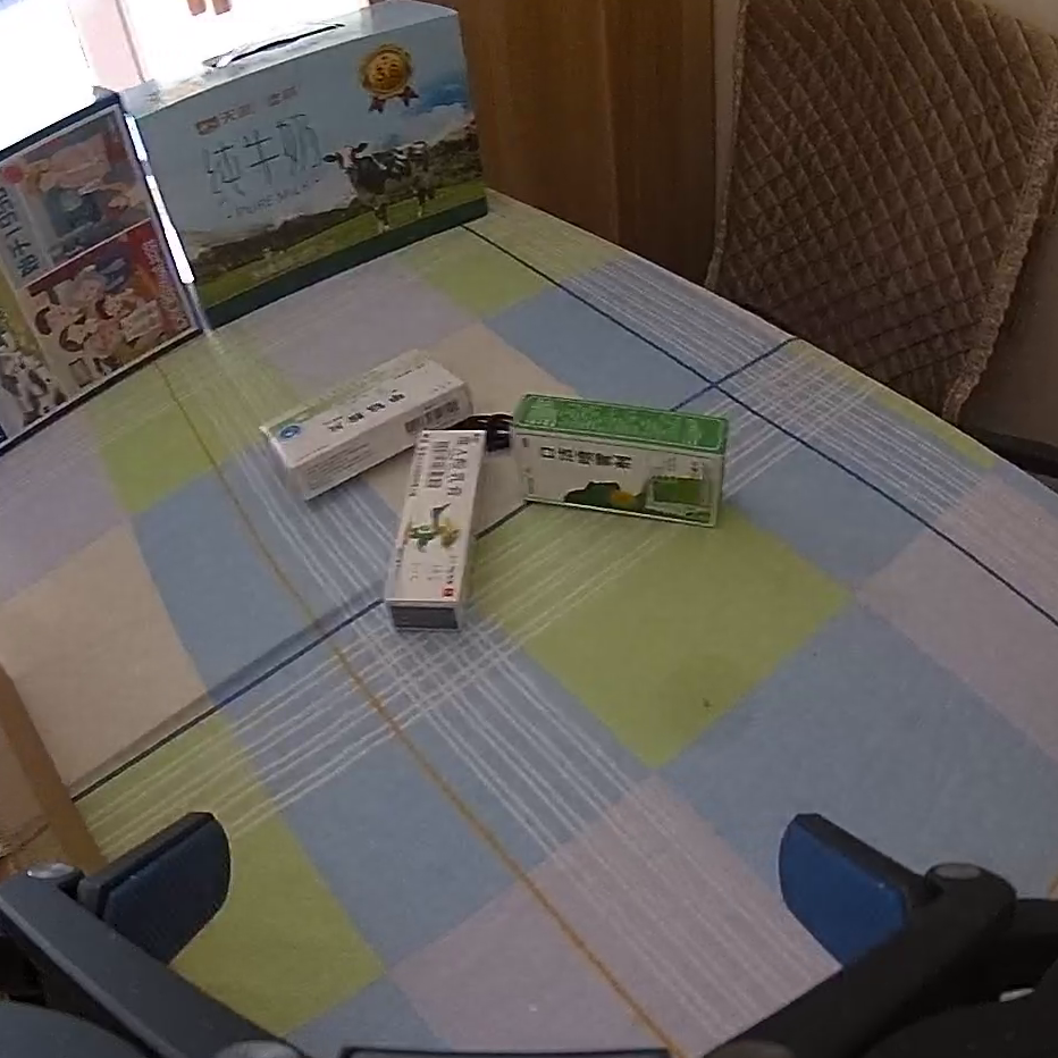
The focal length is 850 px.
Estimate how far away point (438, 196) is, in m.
0.670
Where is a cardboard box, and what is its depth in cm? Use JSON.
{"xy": [324, 147], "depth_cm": 58.5}
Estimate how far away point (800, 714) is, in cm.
37.8
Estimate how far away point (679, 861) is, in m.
0.342
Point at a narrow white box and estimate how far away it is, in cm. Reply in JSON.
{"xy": [423, 593], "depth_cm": 42.0}
